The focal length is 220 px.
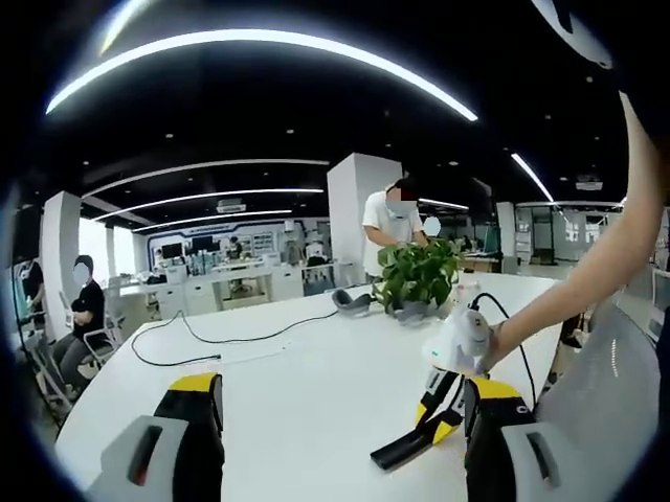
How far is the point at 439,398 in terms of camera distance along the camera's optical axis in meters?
0.263

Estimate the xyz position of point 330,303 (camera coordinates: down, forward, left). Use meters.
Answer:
(0.162, 1.055, 0.078)

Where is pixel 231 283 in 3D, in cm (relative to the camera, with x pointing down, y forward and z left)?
(30.1, 437.1, 250.5)

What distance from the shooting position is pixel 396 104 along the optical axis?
2.021 meters

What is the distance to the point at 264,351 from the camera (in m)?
0.582

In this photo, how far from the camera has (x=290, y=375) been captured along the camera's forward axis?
1.515 feet

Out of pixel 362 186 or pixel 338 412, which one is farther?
pixel 362 186

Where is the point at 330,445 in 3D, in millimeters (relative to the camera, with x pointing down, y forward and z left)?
(266, 258, 25)

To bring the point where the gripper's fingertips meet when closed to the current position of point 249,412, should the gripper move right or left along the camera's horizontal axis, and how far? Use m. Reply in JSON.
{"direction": "left", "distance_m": 0.180}

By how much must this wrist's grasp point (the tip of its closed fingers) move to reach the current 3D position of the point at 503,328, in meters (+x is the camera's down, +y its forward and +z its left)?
(0.023, 0.094, -0.197)

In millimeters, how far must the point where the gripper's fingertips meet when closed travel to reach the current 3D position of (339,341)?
542

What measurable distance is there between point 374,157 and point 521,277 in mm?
3021

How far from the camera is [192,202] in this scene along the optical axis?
166.05 inches

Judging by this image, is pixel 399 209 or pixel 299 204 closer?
pixel 399 209

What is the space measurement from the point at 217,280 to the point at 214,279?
53mm

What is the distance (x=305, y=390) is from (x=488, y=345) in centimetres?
36.1

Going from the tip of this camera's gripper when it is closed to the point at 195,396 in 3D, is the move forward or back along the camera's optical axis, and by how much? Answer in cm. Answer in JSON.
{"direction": "back", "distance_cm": 5.6}

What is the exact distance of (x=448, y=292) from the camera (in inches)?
30.80

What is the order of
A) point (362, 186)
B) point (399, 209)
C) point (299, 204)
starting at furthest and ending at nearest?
point (299, 204) > point (362, 186) > point (399, 209)

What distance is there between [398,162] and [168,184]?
4490 millimetres

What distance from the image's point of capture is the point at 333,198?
13.020 ft

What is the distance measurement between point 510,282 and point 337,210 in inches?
127.06

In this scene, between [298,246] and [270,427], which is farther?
[298,246]

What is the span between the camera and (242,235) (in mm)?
5190

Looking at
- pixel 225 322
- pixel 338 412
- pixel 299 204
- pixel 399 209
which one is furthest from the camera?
pixel 299 204

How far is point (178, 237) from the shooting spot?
4442mm

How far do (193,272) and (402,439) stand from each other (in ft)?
18.315
